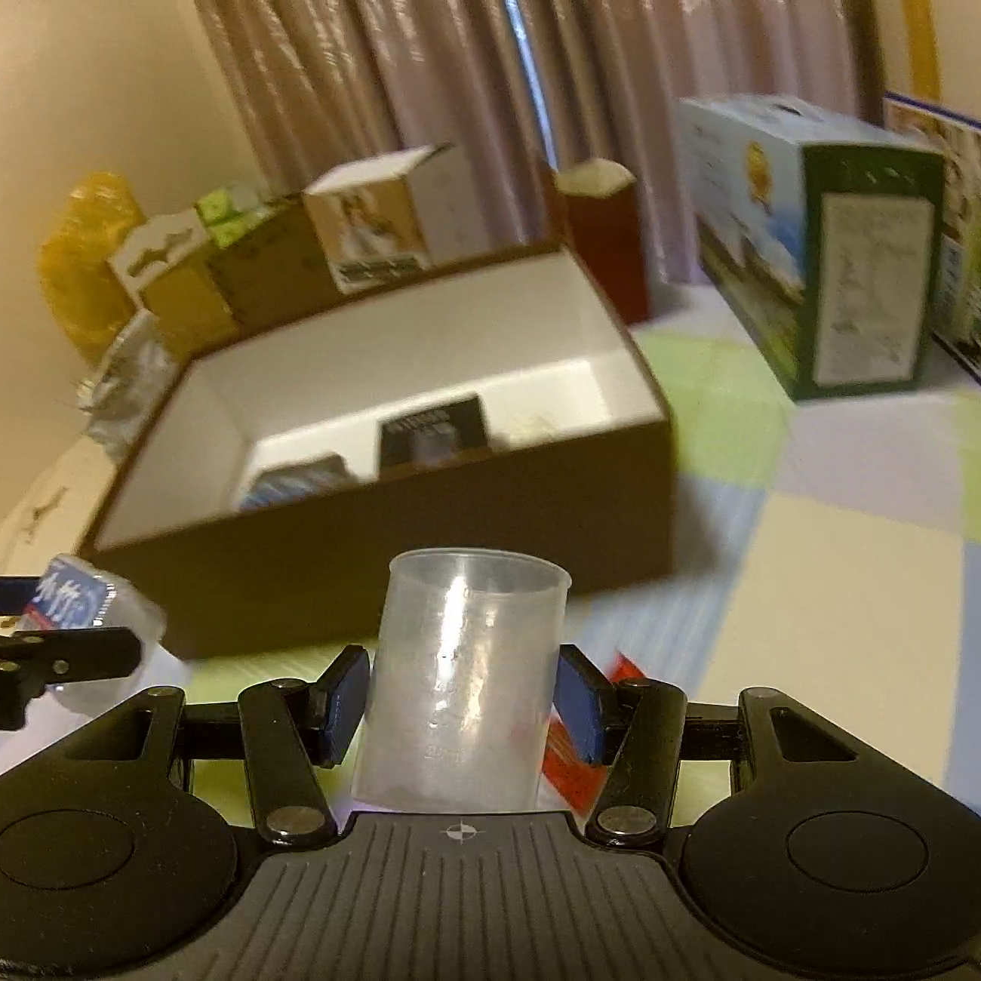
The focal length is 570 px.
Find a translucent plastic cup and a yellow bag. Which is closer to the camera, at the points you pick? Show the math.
Translucent plastic cup: at (472, 621), depth ≈ 12.4 cm
Yellow bag: at (90, 304), depth ≈ 122.0 cm
Comparison: 12.4 < 122.0
Closer to the camera: translucent plastic cup
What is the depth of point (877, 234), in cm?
26.1
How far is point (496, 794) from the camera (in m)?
0.112
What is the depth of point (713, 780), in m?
0.224
